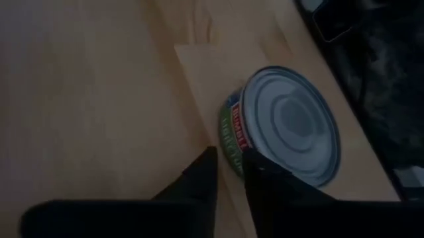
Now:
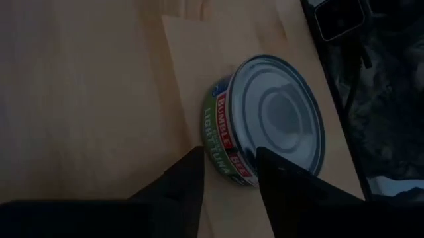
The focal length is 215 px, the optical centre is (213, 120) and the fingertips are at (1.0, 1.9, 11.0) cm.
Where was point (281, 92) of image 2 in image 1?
[291, 98]
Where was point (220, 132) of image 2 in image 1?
[237, 139]
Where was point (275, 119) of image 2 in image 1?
[288, 123]
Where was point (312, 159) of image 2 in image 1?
[329, 157]
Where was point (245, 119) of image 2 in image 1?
[259, 125]
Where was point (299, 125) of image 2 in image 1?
[312, 126]
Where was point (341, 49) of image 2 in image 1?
[344, 47]
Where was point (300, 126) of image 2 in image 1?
[313, 127]
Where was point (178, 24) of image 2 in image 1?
[190, 50]
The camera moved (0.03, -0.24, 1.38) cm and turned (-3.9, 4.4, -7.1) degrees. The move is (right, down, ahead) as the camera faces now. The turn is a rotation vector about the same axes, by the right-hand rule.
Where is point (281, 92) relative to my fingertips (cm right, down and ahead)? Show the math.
Match in image 1: (291, 98)
Lens distortion: small
Corrected for the turn = (291, 98) rotated by (3.9, -4.4, 7.1) degrees = (276, 93)
Shift in x = 276 − 281 = -5 px, too small to triangulate
Estimated depth ≈ 13.7 cm
Right of the camera = (x − centre x) × depth / focal length = (281 − 213) × 13.7 / 215 = 4.3 cm
Down from the camera = (y − centre y) × depth / focal length = (92 − 120) × 13.7 / 215 = -1.8 cm
From the fingertips = (right, down, depth) − fingertips = (4.3, -1.8, 13.7) − (1.0, 1.9, 11.0) = (3.3, -3.7, 2.7) cm
Between the fingers? no
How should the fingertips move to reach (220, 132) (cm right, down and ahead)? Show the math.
Match in image 1: (237, 139)
Lens distortion: small
Corrected for the turn = (237, 139) rotated by (3.9, -4.4, 7.1) degrees = (219, 126)
Shift in y = 126 − 132 = -6 px, too small to triangulate
Estimated depth ≈ 11.5 cm
Right of the camera = (x − centre x) × depth / focal length = (220 − 213) × 11.5 / 215 = 0.4 cm
Down from the camera = (y − centre y) × depth / focal length = (132 − 120) × 11.5 / 215 = 0.6 cm
From the fingertips = (right, down, depth) − fingertips = (0.4, 0.6, 11.5) − (1.0, 1.9, 11.0) = (-0.6, -1.3, 0.5) cm
Between the fingers? maybe
